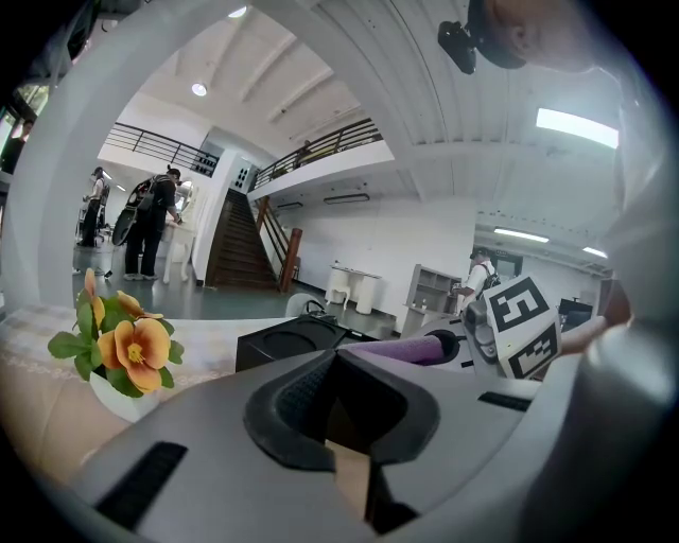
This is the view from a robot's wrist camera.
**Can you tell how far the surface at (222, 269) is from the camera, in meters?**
2.366 meters

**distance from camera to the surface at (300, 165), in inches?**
137.9 inches

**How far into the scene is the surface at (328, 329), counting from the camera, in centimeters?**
33.4 centimeters

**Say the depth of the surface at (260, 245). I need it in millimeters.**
3575 millimeters

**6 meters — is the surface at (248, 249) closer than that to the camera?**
yes

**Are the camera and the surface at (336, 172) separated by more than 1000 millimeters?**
yes

